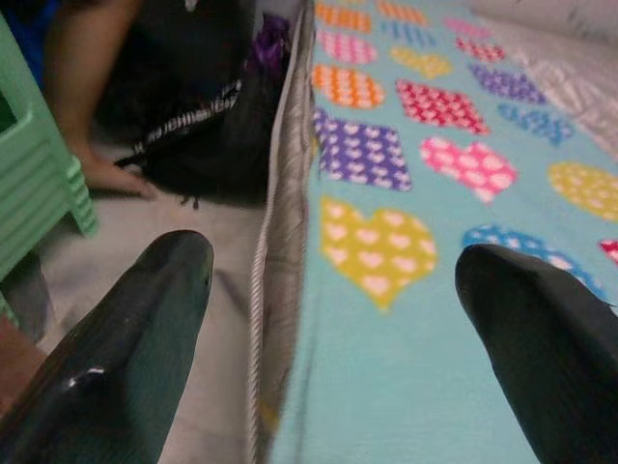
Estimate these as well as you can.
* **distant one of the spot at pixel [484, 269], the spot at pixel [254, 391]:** the spot at pixel [254, 391]
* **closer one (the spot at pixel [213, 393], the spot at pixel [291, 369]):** the spot at pixel [291, 369]
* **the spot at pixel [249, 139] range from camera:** 31.8 in
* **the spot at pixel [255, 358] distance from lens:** 12.3 in
